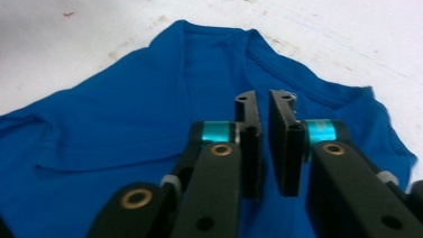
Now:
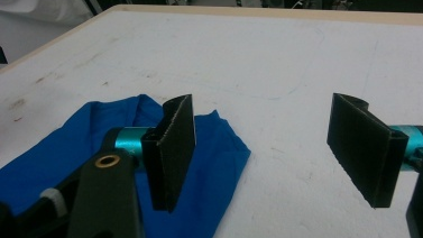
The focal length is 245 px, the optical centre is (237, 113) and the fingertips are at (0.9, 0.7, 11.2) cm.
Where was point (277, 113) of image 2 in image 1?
out of view
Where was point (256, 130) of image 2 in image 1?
[411, 126]
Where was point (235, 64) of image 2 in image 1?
[369, 17]
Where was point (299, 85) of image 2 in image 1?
out of view
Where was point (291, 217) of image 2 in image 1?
out of view
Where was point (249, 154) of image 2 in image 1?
[414, 161]
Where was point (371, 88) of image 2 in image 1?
out of view
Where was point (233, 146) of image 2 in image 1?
[389, 143]
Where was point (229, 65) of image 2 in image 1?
[361, 16]
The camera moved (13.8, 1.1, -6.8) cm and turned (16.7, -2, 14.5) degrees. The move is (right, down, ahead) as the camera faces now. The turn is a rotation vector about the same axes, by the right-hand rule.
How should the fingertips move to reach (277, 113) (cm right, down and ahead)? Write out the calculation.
In image 1: out of view, so can't triangulate
Depth by eye ≈ 27.1 cm
Right of the camera = (x − centre x) × depth ÷ focal length = (277 − 237) × 27.1 ÷ 245 = 4.4 cm
Down from the camera = (y − centre y) × depth ÷ focal length = (113 − 113) × 27.1 ÷ 245 = 0.0 cm
Offset = (right, down, depth) − fingertips = (4.4, 0.0, 27.1) − (0.9, 0.7, 11.2) = (3.5, -0.7, 15.9) cm
Between the fingers? no
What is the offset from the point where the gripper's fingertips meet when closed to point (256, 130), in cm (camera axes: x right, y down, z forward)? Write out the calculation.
In image 1: (411, 126)
Lens distortion: small
Corrected for the turn = (411, 126) rotated by (-16.7, 2, -14.5) degrees = (437, 152)
Disparity in x = 437 − 256 = 181 px
Pixels from centre = 437 − 237 = 200 px
Depth = (focal length × move right − pixels from centre × move ahead) ÷ disparity = (245 × 13.8 − 200 × (-6.8)) ÷ 181 = (3381 − (-1360)) ÷ 181 = 4741 ÷ 181 = 26.2 cm
Right of the camera = (x − centre x) × depth ÷ focal length = (256 − 237) × 26.2 ÷ 245 = 2.0 cm
Down from the camera = (y − centre y) × depth ÷ focal length = (130 − 113) × 26.2 ÷ 245 = 1.8 cm
Offset = (right, down, depth) − fingertips = (2.0, 1.8, 26.2) − (0.9, 0.7, 11.2) = (1.1, 1.1, 15.0) cm
Between the fingers? no
